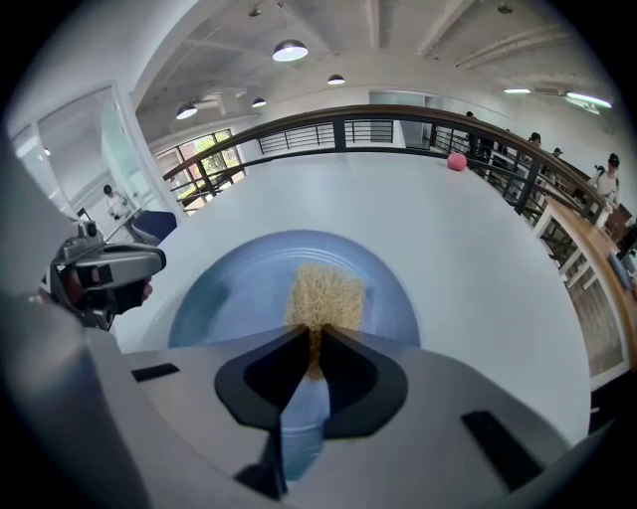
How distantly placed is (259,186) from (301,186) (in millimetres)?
176

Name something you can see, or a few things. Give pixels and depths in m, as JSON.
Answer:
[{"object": "sponge", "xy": [325, 294], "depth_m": 0.116}, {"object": "plate", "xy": [229, 287], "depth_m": 0.183}]

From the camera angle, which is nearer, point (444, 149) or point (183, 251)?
point (183, 251)

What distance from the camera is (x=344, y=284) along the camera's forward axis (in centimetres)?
12.1

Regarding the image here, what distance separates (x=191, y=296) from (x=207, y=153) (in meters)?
1.449

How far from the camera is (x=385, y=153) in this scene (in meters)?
0.613

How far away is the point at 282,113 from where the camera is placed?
389.9 cm

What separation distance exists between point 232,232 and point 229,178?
640.3cm

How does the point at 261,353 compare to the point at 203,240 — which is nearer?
the point at 261,353

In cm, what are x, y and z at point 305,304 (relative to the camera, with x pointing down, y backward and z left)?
(4.1, -11.2, 1.1)

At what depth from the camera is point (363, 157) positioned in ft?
1.913

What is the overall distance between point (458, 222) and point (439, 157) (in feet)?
2.300

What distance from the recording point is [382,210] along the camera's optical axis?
0.921 feet

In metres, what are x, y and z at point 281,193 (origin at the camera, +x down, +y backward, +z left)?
(-0.168, -0.407, 0.108)

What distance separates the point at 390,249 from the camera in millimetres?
208

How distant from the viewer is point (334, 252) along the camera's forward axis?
18.8 centimetres

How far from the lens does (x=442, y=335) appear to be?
0.381 feet

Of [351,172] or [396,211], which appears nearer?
[396,211]
